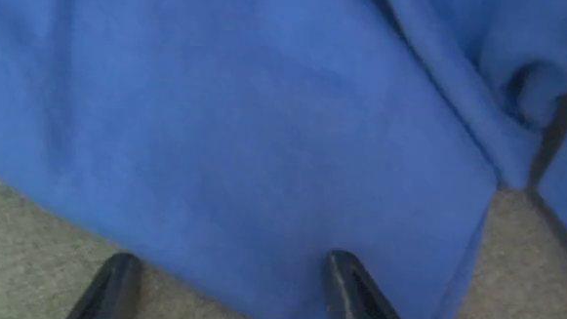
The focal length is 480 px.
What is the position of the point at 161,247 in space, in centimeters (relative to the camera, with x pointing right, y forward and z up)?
(-2.5, 9.8, -1.8)

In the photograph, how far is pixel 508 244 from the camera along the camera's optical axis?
122 mm

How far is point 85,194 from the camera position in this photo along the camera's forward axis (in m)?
0.097

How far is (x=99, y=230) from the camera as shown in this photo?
9.9cm

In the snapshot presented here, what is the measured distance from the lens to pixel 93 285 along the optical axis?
8.8cm

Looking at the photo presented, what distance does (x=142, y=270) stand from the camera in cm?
10.0

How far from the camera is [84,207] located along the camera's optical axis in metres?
0.098

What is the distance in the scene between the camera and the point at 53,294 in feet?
0.305

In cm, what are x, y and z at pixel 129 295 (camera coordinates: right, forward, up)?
(-3.0, 9.2, -2.7)

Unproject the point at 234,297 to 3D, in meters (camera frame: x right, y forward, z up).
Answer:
(-0.010, 0.095, -0.028)

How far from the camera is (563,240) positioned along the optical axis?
0.127m

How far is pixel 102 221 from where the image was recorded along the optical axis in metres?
0.098
